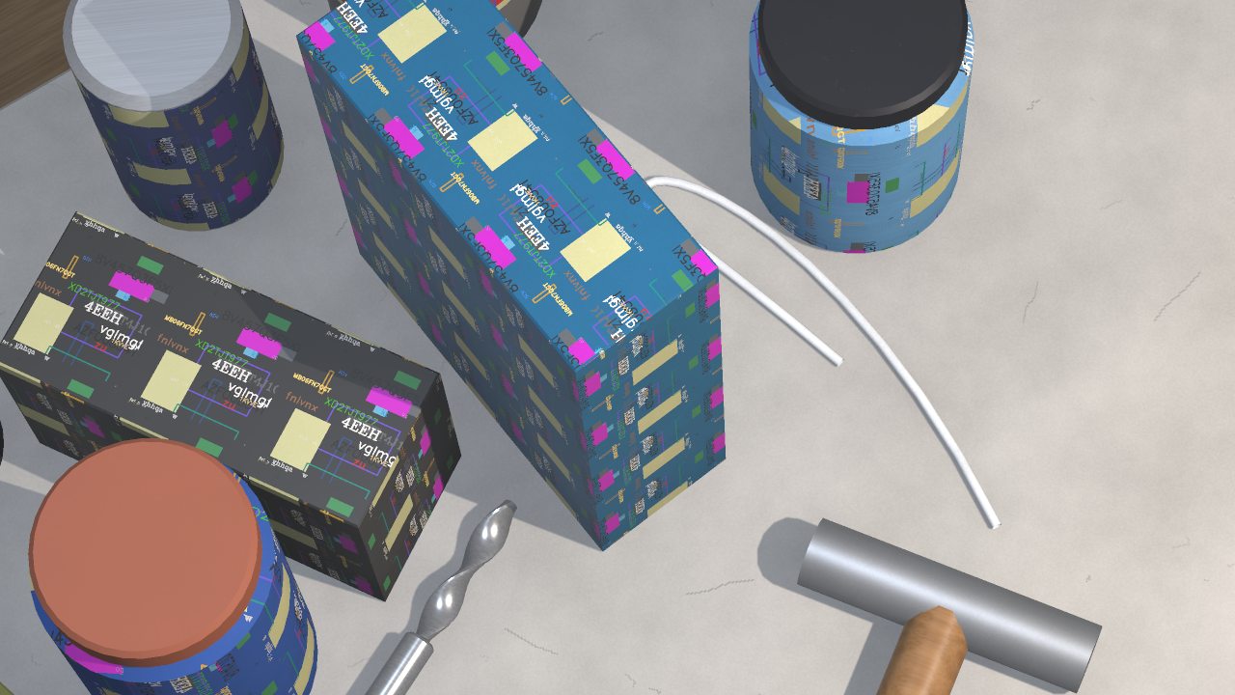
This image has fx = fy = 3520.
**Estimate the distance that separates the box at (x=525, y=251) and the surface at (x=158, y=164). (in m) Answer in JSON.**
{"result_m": 0.2}

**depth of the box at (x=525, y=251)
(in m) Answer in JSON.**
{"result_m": 1.2}

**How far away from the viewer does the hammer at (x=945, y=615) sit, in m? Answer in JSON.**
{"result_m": 1.3}

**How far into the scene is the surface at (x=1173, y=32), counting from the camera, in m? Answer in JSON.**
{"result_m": 1.4}

